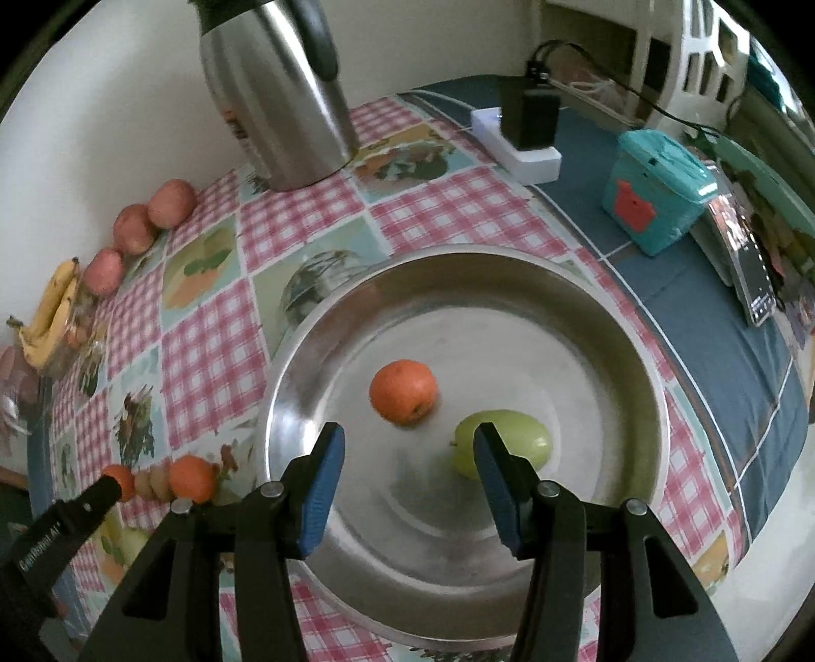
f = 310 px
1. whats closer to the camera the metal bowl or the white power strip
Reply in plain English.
The metal bowl is nearer the lens.
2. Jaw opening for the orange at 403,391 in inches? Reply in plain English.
Just about 1.5 inches.
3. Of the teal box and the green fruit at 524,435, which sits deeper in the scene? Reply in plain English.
The teal box is further.
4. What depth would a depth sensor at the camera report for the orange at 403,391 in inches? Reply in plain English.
6.4 inches from the camera.
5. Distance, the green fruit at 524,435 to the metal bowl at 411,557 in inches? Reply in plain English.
Best guess: 3.8 inches.
